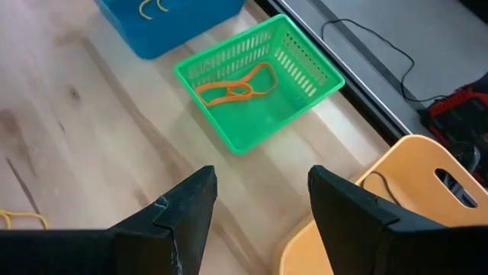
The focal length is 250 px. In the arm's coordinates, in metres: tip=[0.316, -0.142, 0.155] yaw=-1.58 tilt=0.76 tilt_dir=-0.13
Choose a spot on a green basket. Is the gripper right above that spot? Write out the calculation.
Green basket: pixel (246, 121)
Going straight down, the gripper lands at: (234, 212)
Error right in the picture: about 0.012 m
Error up in the picture: about 0.104 m
Picture right, in the arm's axes = (cos(yaw), sin(yaw)) = (cos(-1.58), sin(-1.58)) = (-0.009, -1.000)
Picture up, in the arm's axes = (-sin(yaw), cos(yaw)) = (1.000, -0.009)
Move = error right * picture right + error up * picture up = 0.012 * (-0.009, -1.000) + 0.104 * (1.000, -0.009) = (0.104, -0.013) m
Goal = tip + move = (0.316, -0.142) + (0.104, -0.013) = (0.420, -0.155) m
Length of the move = sqrt(0.104^2 + (-0.013)^2) = 0.105 m
Lined up (within 0.02 m)? 0.105 >= 0.02, so no
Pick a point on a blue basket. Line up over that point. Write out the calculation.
Blue basket: pixel (155, 35)
Going straight down, the gripper lands at: (234, 212)
Error right in the picture: about -0.096 m
Error up in the picture: about 0.183 m
Picture right, in the arm's axes = (cos(yaw), sin(yaw)) = (cos(-1.58), sin(-1.58)) = (-0.009, -1.000)
Picture up, in the arm's axes = (-sin(yaw), cos(yaw)) = (1.000, -0.009)
Move = error right * picture right + error up * picture up = -0.096 * (-0.009, -1.000) + 0.183 * (1.000, -0.009) = (0.184, 0.094) m
Goal = tip + move = (0.316, -0.142) + (0.184, 0.094) = (0.500, -0.048) m
Length of the move = sqrt(0.184^2 + 0.094^2) = 0.207 m
Lined up before the move (within 0.02 m)? 0.207 >= 0.02, so no
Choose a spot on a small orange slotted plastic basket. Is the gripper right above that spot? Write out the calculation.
Small orange slotted plastic basket: pixel (417, 156)
Going straight down, the gripper lands at: (234, 212)
Error right in the picture: about 0.181 m
Error up in the picture: about 0.052 m
Picture right, in the arm's axes = (cos(yaw), sin(yaw)) = (cos(-1.58), sin(-1.58)) = (-0.009, -1.000)
Picture up, in the arm's axes = (-sin(yaw), cos(yaw)) = (1.000, -0.009)
Move = error right * picture right + error up * picture up = 0.181 * (-0.009, -1.000) + 0.052 * (1.000, -0.009) = (0.050, -0.181) m
Goal = tip + move = (0.316, -0.142) + (0.050, -0.181) = (0.366, -0.323) m
Length of the move = sqrt(0.050^2 + (-0.181)^2) = 0.188 m
Lined up (within 0.02 m)? 0.188 >= 0.02, so no
